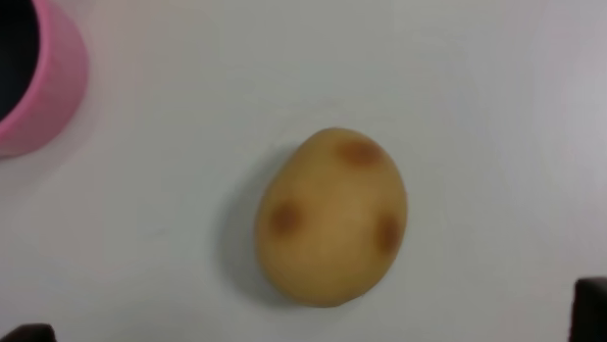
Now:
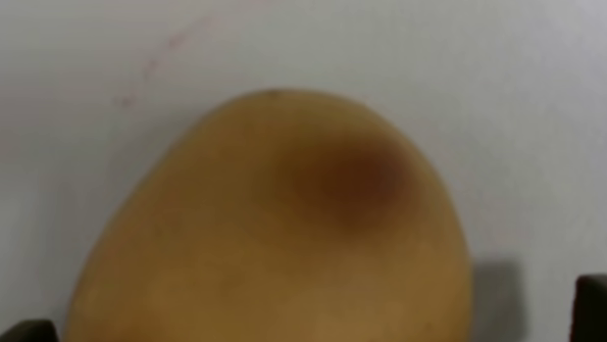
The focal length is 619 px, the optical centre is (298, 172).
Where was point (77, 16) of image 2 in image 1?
[253, 123]
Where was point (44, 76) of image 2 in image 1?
[238, 145]
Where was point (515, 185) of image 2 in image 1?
[430, 191]
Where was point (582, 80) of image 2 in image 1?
[455, 149]
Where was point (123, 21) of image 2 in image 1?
[271, 125]
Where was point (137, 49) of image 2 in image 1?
[275, 135]
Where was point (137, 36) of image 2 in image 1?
[275, 130]
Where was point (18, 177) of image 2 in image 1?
[225, 185]
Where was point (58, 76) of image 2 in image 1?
[244, 145]
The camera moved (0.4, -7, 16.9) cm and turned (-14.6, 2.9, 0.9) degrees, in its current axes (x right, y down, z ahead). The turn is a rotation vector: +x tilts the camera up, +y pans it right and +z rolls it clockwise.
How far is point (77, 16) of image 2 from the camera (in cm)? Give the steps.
In image 1: (253, 123)
Lens distortion: small
Without the rotation = (253, 123) rotated by (14.6, -2.9, -0.9) degrees = (216, -42)
Parallax in x = 216 − 77 = 139 px
Pixels from centre = 216 − 298 = -82 px
Depth = (focal length × move right − pixels from centre × move ahead) / parallax = (619 × 0.4 − (-82) × 16.9) / 139 = (247.6 − (-1385.8)) / 139 = 1633.4 / 139 = 11.8 cm
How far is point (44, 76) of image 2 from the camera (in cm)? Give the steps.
In image 1: (238, 145)
Lens distortion: small
Without the rotation = (238, 145) rotated by (14.6, -2.9, -0.9) degrees = (201, -18)
Parallax in x = 201 − 44 = 157 px
Pixels from centre = 201 − 298 = -97 px
Depth = (focal length × move right − pixels from centre × move ahead) / parallax = (619 × 0.4 − (-97) × 16.9) / 157 = (247.6 − (-1639.3)) / 157 = 1886.9 / 157 = 12.0 cm
